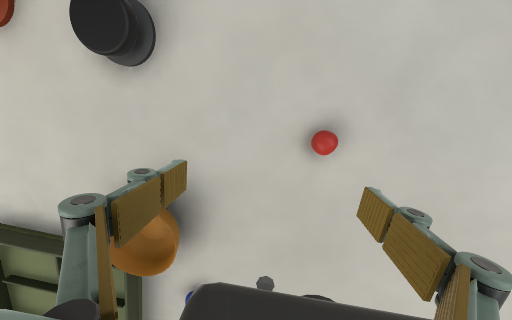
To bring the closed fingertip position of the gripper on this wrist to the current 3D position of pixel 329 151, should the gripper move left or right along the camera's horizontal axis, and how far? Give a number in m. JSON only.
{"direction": "right", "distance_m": 0.069}

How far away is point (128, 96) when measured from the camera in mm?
263

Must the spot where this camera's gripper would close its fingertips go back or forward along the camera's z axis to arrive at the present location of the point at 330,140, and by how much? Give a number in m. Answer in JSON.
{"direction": "forward", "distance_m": 0.022}

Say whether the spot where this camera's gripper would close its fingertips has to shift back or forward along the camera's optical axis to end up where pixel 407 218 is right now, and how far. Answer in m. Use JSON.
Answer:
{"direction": "back", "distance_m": 0.059}

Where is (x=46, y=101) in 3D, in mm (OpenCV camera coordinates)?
(-289, -81, 275)

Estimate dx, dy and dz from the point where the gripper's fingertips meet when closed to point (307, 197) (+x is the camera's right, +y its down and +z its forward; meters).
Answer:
(0.056, 0.024, 0.075)

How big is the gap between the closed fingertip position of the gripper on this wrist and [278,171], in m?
0.071

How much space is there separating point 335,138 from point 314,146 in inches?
0.96

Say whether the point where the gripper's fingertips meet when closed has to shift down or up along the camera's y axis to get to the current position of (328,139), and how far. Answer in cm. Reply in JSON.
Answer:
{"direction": "up", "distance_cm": 5.1}

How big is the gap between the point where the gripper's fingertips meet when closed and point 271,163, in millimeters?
70

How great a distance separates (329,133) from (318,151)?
0.078 feet

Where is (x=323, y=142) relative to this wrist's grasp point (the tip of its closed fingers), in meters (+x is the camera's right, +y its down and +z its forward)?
(0.061, -0.048, 0.024)

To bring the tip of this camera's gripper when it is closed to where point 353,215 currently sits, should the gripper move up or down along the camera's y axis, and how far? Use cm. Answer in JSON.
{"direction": "down", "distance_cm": 4.9}

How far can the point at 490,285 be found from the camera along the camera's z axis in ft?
0.305

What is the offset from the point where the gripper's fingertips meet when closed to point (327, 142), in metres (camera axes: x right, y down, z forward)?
(0.065, -0.048, 0.022)

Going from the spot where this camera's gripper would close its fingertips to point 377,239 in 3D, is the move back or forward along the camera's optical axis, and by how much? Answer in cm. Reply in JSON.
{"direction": "back", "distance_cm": 4.0}

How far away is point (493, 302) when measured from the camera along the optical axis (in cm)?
9.1

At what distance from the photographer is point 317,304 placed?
22 millimetres

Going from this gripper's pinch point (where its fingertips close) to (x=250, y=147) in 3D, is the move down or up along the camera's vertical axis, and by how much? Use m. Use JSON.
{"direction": "up", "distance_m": 0.045}

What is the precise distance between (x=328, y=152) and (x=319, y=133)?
0.080 feet
